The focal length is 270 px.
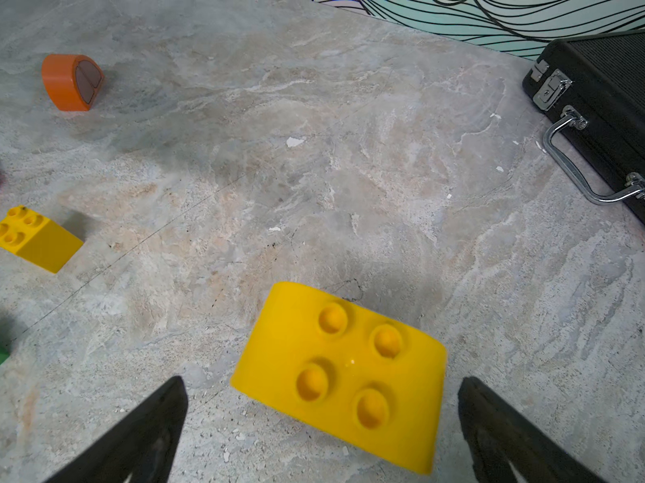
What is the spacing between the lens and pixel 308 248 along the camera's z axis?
262mm

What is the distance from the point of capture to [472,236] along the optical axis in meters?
0.284

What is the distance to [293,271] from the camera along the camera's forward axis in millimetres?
251

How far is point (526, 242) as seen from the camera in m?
0.286

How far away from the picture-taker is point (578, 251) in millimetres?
287

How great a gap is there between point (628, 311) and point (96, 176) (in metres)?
0.541

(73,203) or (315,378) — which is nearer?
(315,378)

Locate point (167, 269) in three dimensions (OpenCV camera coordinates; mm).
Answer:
(-138, 24, 242)

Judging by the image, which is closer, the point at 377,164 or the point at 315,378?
the point at 315,378

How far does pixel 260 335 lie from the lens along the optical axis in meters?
0.080

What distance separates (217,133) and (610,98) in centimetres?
44.9

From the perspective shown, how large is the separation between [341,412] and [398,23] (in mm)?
594

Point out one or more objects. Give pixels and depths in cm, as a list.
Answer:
- orange round-topped brick (71,82): 29.8 cm
- yellow round-topped brick (340,377): 7.3 cm

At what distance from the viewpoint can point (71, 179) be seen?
275 millimetres

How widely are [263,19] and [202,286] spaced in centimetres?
42.3

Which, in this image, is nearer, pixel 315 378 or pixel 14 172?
pixel 315 378

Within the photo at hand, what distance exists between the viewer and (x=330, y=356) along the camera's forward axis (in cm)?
7.5

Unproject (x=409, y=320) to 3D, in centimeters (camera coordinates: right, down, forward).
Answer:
(7.6, 6.5, 24.0)
